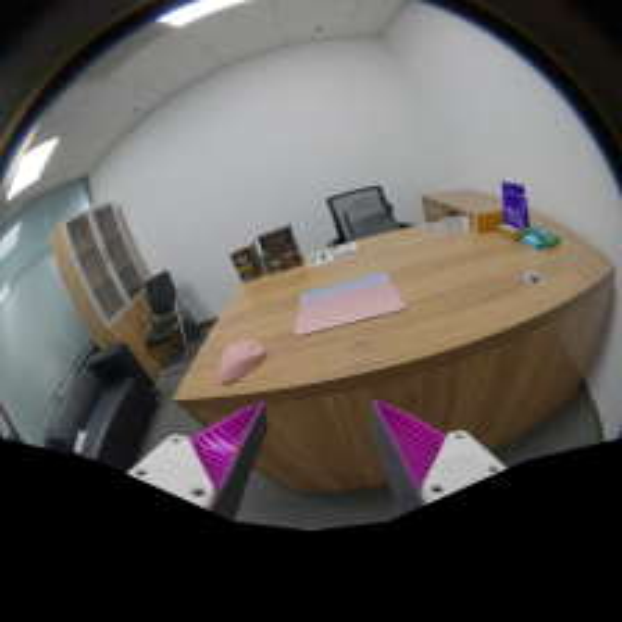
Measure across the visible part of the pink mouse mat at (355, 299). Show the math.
Actual size: about 25.7 cm
Endpoints: (299, 314), (396, 290)
Size in the image = sqrt((396 - 299)^2 + (314 - 290)^2) = 100 px
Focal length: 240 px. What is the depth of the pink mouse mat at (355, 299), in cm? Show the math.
Depth = focal length * actual size / size in the image = 240 * 25.7 / 100 = 61.7 cm
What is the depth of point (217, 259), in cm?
225.9
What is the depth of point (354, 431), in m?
0.516
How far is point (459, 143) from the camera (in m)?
1.506
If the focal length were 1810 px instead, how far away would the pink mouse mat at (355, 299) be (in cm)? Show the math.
Depth = focal length * actual size / size in the image = 1810 * 25.7 / 100 = 465.2 cm
